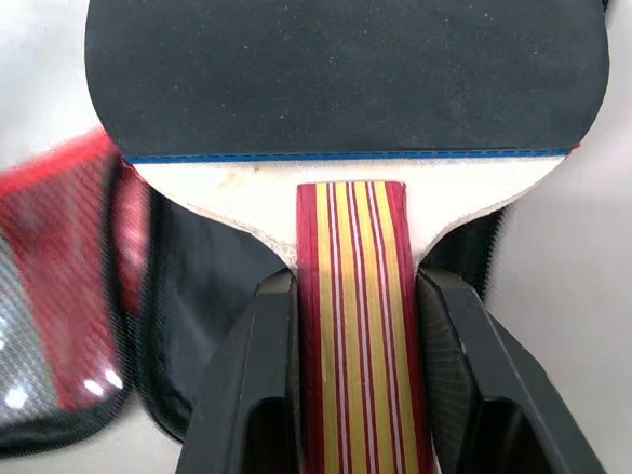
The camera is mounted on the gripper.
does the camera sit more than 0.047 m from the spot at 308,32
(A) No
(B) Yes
B
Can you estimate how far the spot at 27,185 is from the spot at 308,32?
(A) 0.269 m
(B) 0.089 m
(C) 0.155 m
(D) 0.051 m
C
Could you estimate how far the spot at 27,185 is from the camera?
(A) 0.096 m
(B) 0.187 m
B
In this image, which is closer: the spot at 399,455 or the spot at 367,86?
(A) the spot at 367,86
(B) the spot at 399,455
B
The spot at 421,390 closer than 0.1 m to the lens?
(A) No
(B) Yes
B
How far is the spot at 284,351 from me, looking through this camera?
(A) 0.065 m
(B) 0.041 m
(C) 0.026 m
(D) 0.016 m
A
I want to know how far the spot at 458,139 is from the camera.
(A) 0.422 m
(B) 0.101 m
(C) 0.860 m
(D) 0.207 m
B
